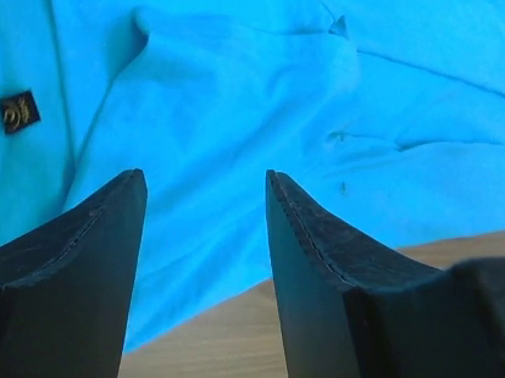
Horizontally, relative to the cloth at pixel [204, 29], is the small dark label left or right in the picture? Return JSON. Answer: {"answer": "left"}
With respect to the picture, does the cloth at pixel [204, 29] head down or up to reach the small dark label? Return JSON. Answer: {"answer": "down"}
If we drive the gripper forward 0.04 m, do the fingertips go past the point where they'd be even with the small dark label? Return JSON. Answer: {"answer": false}
